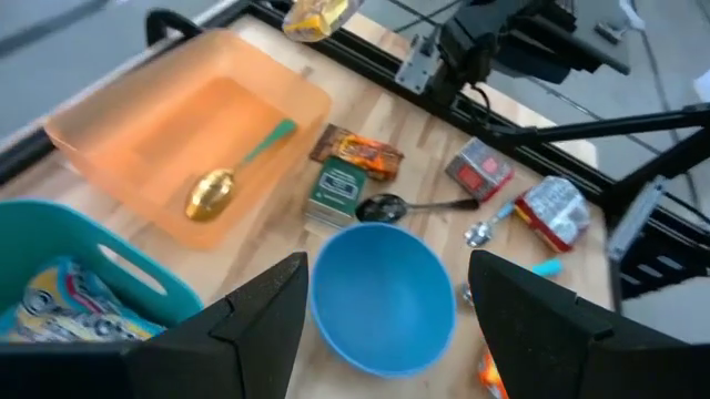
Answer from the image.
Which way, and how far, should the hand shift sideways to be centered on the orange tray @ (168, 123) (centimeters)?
left 25.0 centimeters
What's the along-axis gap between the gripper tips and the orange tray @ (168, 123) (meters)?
about 0.358 meters
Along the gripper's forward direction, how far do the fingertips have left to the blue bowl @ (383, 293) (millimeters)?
about 252 millimeters
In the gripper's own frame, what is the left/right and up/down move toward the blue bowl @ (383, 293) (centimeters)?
right 1.8 centimeters / down 18.0 centimeters
